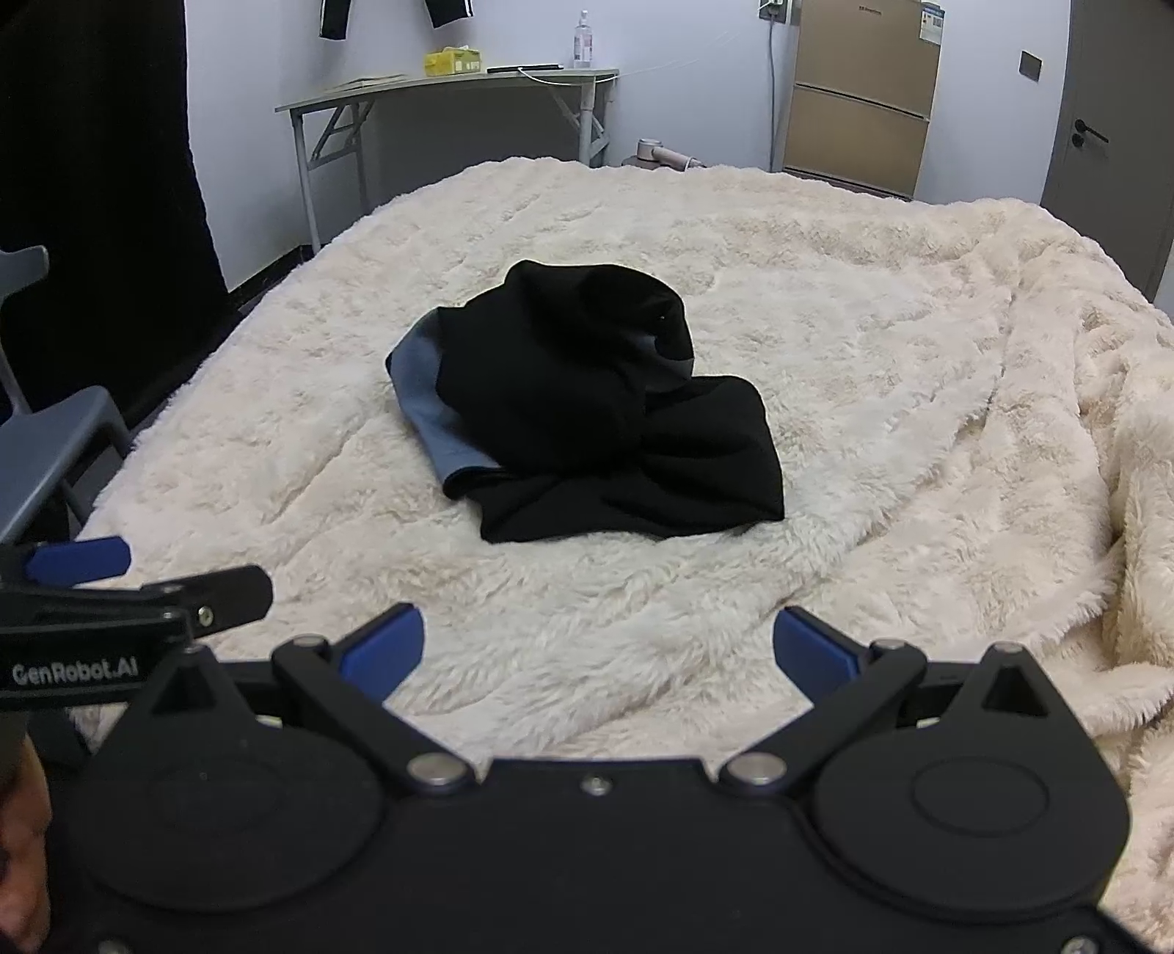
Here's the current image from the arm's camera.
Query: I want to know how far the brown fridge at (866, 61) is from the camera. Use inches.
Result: The brown fridge at (866, 61) sits about 35.1 inches away.
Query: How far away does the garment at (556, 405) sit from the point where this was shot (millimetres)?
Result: Approximately 326 millimetres.
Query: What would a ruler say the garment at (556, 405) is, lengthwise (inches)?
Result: That's around 9.8 inches.
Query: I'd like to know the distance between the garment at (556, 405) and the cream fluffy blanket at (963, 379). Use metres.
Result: It comes to 0.358 metres.
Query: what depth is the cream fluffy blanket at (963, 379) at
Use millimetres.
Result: About 396 millimetres.
